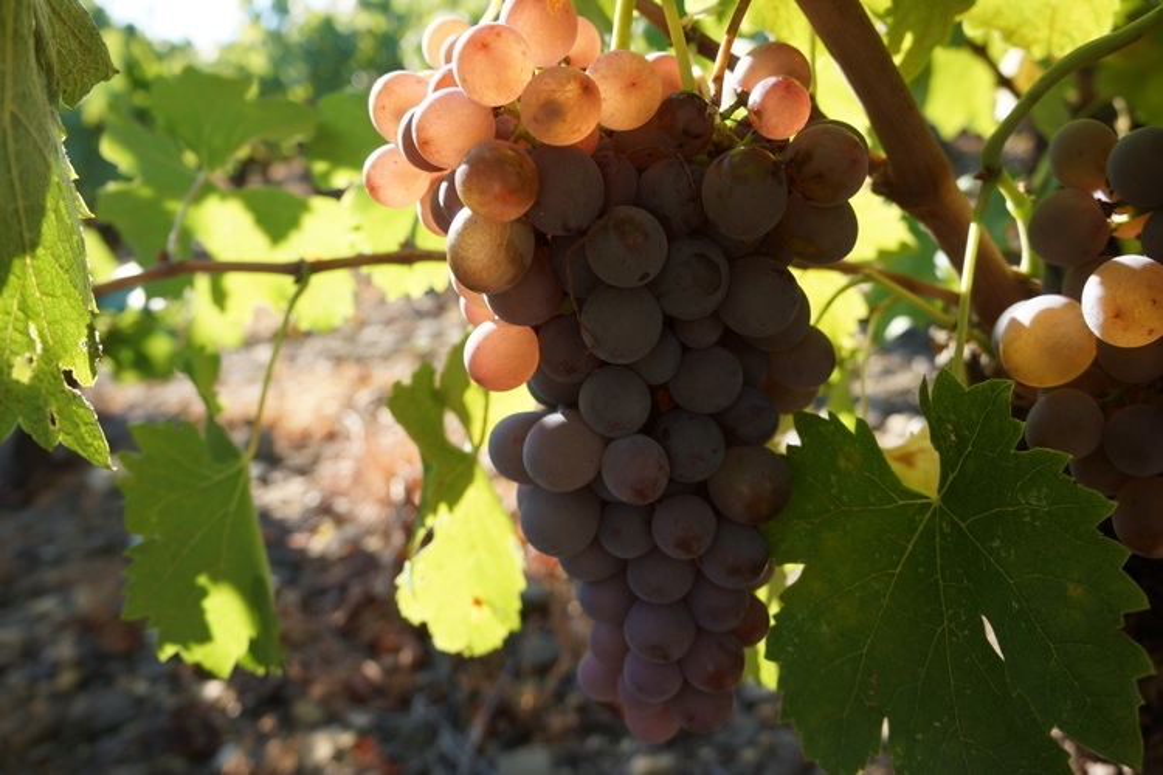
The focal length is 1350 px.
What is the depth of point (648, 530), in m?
0.23
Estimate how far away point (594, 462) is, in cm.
22.4
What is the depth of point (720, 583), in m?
0.23
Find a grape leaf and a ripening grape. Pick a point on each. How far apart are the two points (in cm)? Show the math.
Grape leaf: pixel (456, 529), depth ≈ 29.2 cm
Ripening grape: pixel (1044, 341), depth ≈ 22.1 cm
Offset in the image plane ≈ 11.0 cm
Depth offset = 29.2 − 22.1 = 7.1 cm
Straight-line distance = √(offset in the image plane² + depth offset²) = √(11.0² + 7.1²) = 13.1 cm
